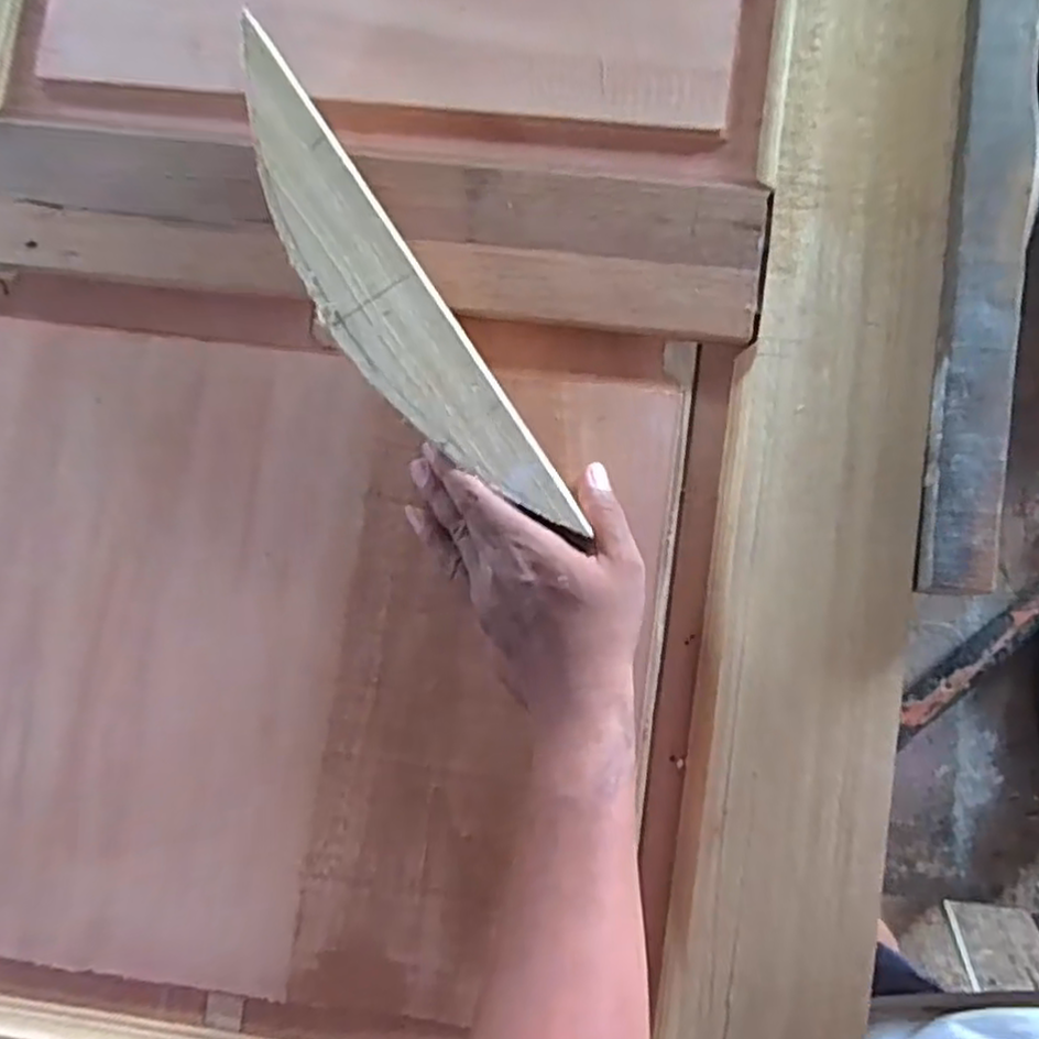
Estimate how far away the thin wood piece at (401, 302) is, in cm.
46.4
